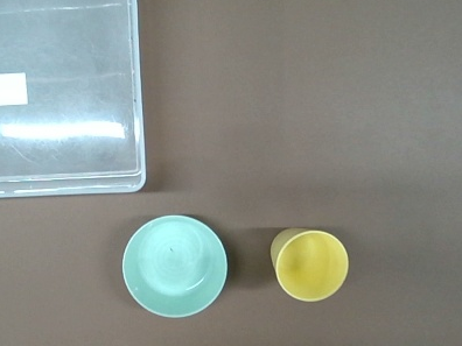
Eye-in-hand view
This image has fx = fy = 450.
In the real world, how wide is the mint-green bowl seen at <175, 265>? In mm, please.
Maybe 121 mm.
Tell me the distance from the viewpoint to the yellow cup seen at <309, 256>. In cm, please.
It's roughly 54.0 cm from the lens.
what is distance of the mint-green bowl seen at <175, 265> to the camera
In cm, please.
About 56.0 cm.
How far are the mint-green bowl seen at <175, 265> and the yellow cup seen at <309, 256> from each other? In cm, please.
Somewhere around 16.2 cm.
